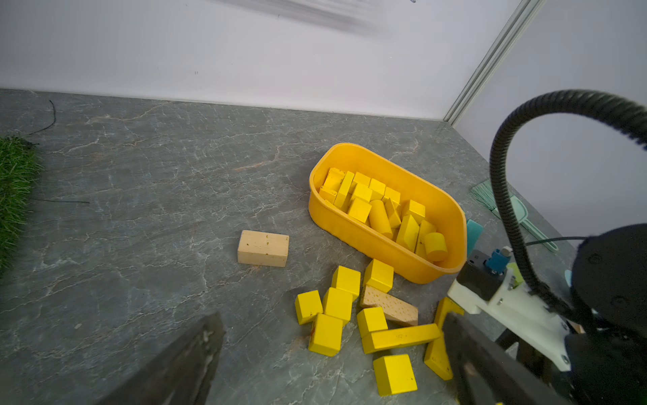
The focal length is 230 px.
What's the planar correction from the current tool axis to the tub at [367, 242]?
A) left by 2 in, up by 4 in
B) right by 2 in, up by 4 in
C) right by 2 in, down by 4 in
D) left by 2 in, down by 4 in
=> C)
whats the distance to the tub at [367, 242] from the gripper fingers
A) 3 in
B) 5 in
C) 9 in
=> C)
